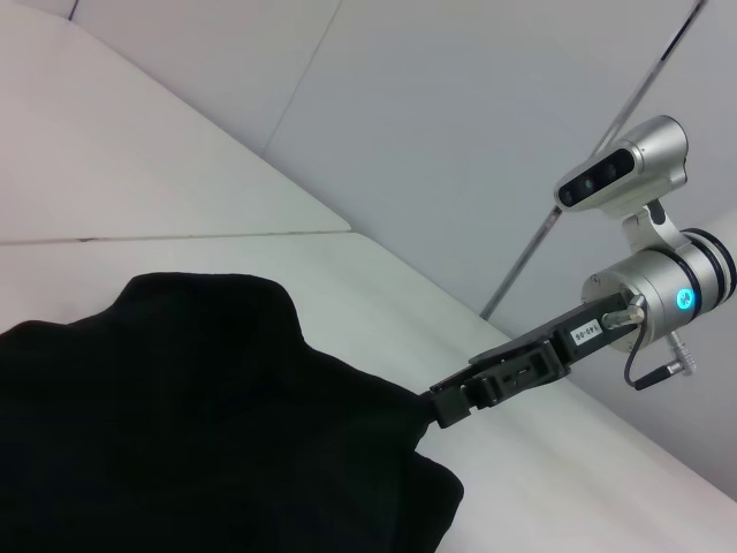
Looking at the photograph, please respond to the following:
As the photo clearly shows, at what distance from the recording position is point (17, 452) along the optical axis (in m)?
0.284

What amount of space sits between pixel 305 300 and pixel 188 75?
0.549m

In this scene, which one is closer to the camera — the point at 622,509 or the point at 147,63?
the point at 622,509

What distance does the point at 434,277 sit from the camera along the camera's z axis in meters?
0.906

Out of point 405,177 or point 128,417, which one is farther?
point 405,177

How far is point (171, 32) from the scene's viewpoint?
1.024 m

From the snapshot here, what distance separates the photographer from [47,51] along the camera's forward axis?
865 millimetres

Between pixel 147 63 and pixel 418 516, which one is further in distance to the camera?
pixel 147 63

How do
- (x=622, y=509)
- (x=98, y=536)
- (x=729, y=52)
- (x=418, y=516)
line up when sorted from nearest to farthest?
1. (x=98, y=536)
2. (x=418, y=516)
3. (x=622, y=509)
4. (x=729, y=52)

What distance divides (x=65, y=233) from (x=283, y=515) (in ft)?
0.903

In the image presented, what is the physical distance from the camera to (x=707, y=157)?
0.772 meters

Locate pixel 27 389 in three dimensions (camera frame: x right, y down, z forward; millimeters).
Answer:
(-148, 48, 313)

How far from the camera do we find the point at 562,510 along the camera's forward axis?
1.739 feet

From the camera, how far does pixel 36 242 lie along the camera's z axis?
0.464 m

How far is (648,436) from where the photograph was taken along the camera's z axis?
83.1 centimetres

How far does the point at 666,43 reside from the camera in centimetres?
77.3

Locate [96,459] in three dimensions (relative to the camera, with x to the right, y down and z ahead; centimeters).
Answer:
(-11.3, 7.7, 30.3)

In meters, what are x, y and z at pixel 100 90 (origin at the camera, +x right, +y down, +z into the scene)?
(-0.310, -0.227, 0.844)

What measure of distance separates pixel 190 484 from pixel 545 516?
29.2cm

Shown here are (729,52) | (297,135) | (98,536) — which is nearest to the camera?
(98,536)

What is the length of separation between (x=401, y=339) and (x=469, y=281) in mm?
252

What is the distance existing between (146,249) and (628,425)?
0.576 meters

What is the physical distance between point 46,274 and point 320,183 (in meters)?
0.561
